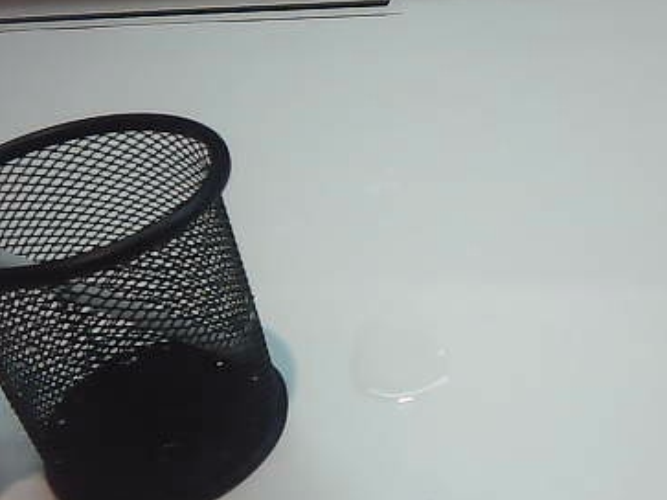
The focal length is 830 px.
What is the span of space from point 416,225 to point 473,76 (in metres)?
0.166

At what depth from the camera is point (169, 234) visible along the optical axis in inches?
9.00

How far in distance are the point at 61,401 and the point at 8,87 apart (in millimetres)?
410

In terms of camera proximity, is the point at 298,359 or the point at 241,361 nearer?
the point at 241,361

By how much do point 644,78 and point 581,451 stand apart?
289 millimetres

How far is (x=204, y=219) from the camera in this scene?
9.29 inches

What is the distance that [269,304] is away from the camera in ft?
1.150

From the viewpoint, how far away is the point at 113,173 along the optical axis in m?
0.285

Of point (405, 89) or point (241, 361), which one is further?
point (405, 89)

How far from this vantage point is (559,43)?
0.536 m

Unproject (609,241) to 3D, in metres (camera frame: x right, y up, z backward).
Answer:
(0.118, 0.004, -0.350)

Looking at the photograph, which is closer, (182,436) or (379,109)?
(182,436)

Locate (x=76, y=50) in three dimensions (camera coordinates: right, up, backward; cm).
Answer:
(-18.7, 14.5, -64.9)

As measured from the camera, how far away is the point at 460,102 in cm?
48.4

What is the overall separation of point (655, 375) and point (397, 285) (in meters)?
0.112

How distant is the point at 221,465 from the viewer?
0.272 metres

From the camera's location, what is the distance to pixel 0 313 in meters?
0.229

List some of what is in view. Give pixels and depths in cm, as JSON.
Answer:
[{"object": "table", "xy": [647, 227], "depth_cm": 35.3}]
